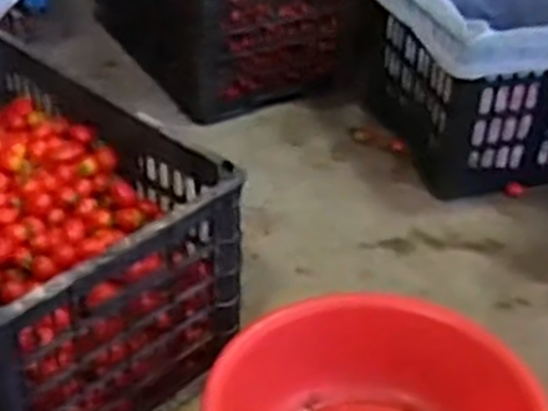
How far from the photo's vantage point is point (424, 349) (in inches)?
42.39

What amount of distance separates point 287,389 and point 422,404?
0.159 meters

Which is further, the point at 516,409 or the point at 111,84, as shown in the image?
the point at 111,84

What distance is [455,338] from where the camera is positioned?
1.060 meters

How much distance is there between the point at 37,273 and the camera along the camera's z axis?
39.92 inches

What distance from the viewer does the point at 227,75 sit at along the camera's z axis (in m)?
1.583

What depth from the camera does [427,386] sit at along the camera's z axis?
107.4cm

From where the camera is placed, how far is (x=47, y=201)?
1073 millimetres

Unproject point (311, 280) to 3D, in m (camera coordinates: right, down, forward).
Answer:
(0.055, 0.109, 1.347)

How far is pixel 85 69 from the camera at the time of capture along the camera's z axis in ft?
5.554

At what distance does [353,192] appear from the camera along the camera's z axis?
4.917 ft

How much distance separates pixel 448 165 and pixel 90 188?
0.584 meters

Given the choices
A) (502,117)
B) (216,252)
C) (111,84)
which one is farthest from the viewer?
(111,84)

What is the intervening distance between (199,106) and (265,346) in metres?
0.606

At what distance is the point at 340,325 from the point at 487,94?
19.00 inches

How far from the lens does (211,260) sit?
3.470ft

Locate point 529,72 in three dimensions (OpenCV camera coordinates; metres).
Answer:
(0.378, -0.195, 1.378)

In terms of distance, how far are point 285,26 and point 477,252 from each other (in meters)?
0.542

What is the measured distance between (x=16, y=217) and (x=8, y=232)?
0.025 meters

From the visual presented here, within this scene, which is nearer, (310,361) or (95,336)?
(95,336)

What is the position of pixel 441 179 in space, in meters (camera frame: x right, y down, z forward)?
(0.271, -0.041, 1.509)

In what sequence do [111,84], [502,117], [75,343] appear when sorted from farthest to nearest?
[111,84] → [502,117] → [75,343]

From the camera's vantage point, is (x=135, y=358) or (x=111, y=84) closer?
(x=135, y=358)
